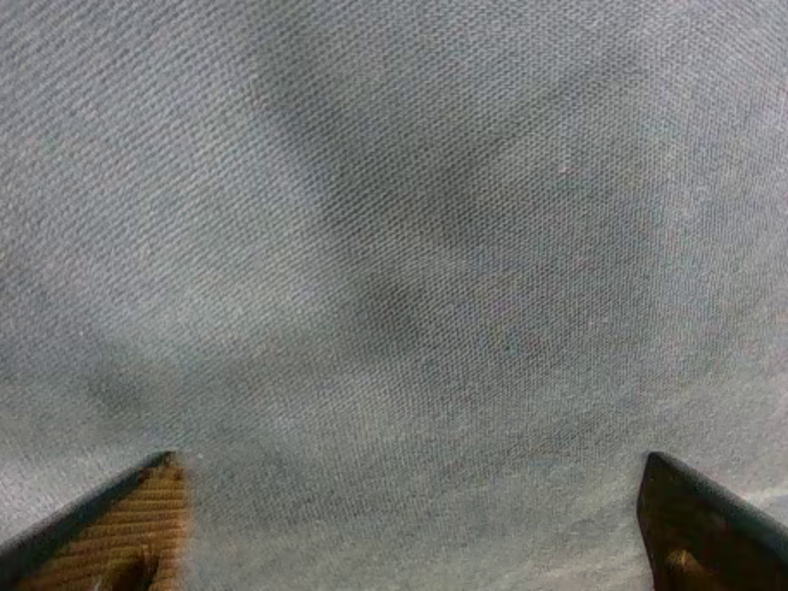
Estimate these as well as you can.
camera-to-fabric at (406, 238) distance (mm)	107
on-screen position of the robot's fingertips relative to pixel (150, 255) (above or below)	below
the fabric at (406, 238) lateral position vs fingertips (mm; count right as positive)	-1
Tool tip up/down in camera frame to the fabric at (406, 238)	up
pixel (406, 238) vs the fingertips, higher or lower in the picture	higher
